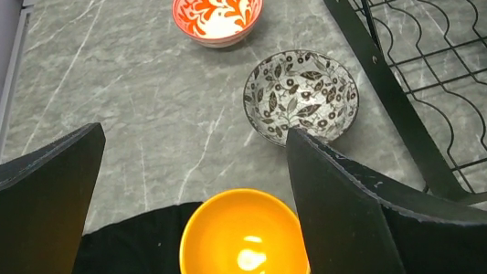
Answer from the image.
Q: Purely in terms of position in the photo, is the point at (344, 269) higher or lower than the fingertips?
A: The point at (344, 269) is lower in the photo.
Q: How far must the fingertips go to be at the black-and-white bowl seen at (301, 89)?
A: The black-and-white bowl seen at (301, 89) lies roughly 11.6 in from the fingertips.
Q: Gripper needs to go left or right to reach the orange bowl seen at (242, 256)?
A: From the hand's current position, the orange bowl seen at (242, 256) is to the right.
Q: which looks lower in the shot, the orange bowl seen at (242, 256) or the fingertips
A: In the shot, the orange bowl seen at (242, 256) appears lower than the fingertips.
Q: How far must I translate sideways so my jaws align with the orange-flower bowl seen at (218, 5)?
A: The side offset from the fingertips to the orange-flower bowl seen at (218, 5) works out to 0.7 in right.
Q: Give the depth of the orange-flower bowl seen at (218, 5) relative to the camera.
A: The orange-flower bowl seen at (218, 5) appears at a camera distance of 19.6 in.
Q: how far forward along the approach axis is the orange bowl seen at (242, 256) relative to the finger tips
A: In the pointing direction, the distance still to close between the jaws and the orange bowl seen at (242, 256) is 0.5 in.
